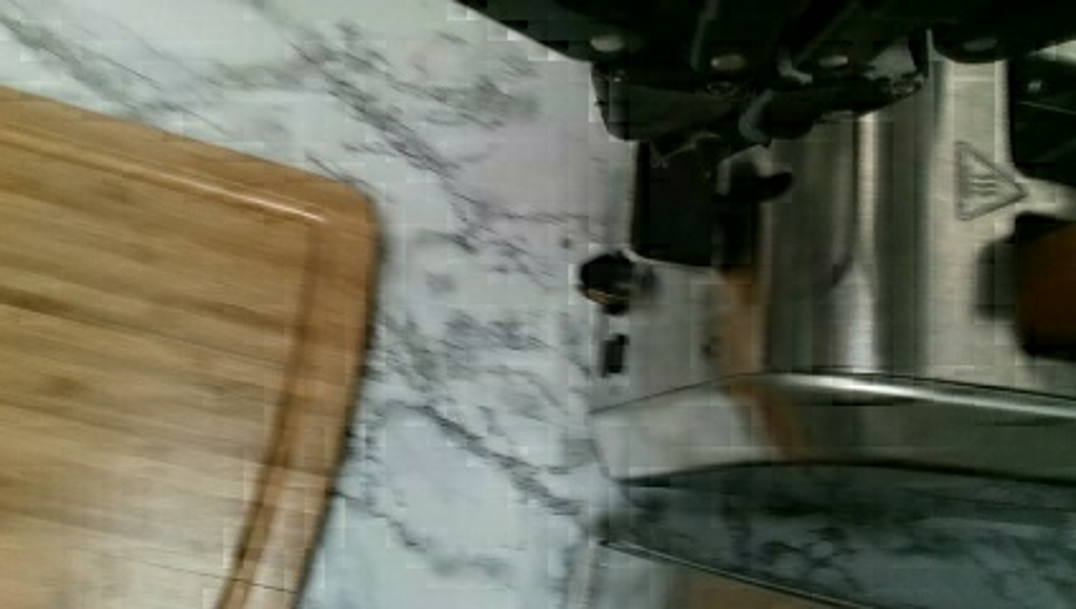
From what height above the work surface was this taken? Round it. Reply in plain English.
The camera is at 0.35 meters.
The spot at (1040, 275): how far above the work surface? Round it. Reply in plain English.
It's 0.19 meters up.
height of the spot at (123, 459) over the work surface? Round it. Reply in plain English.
Its height is 0.02 meters.
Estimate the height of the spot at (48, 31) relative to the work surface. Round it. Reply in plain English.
It's 0.00 meters up.
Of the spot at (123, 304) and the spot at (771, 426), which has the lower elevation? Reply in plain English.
The spot at (123, 304) is lower.
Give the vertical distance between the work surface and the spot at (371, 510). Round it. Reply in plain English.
It's 0.00 meters up.
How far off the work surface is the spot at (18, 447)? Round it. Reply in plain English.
It's 0.02 meters up.
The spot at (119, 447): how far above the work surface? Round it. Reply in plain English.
It's 0.02 meters up.
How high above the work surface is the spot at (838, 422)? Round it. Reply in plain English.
It's 0.17 meters up.
